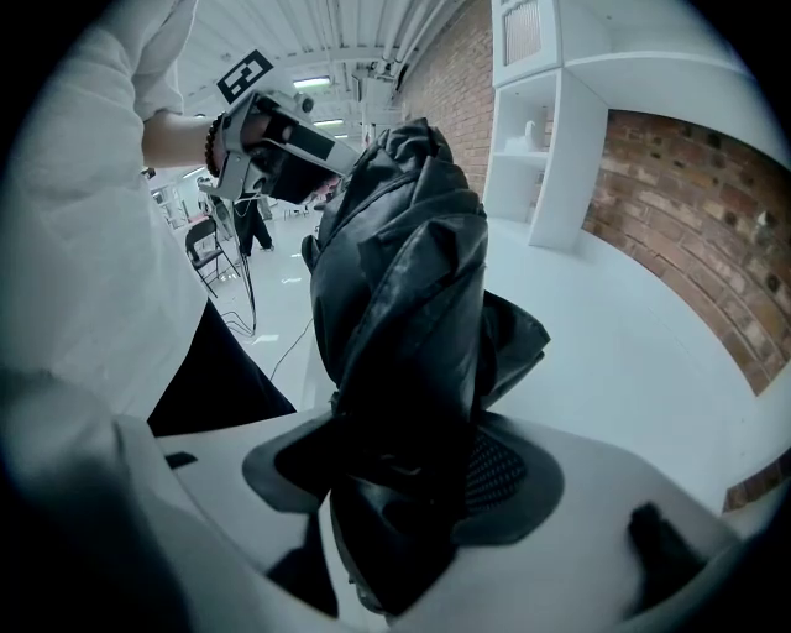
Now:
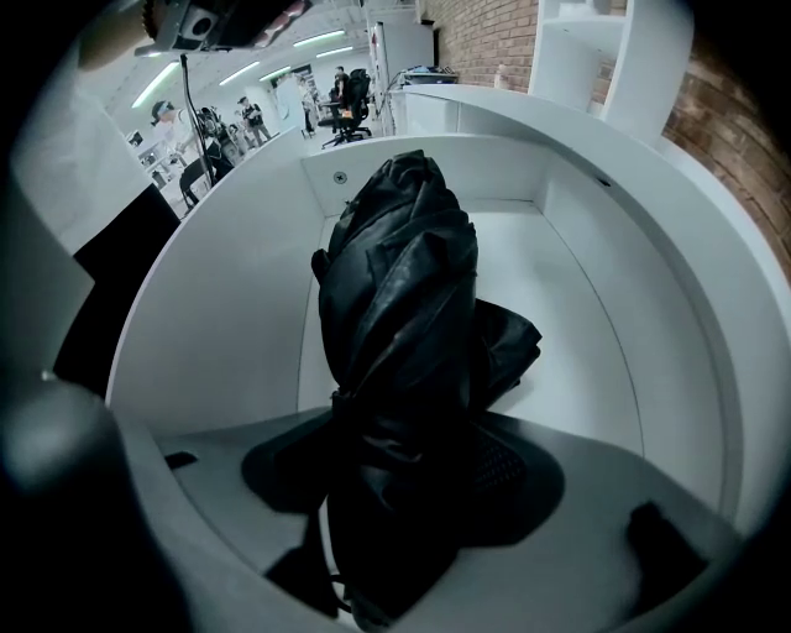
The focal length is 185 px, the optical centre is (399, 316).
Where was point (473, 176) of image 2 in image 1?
hidden
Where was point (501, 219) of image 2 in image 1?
hidden
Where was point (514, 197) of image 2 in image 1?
hidden
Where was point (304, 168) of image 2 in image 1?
hidden
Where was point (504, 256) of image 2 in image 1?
hidden
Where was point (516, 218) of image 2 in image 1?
hidden
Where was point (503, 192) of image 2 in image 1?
hidden
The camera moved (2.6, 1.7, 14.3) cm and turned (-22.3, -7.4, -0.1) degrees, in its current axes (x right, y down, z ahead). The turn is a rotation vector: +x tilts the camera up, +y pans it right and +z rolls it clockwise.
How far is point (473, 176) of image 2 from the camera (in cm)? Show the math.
In image 1: hidden, so can't triangulate
Depth by eye ≈ 17.7 cm
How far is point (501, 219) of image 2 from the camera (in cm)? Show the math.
In image 1: hidden, so can't triangulate
Depth by eye ≈ 18.0 cm
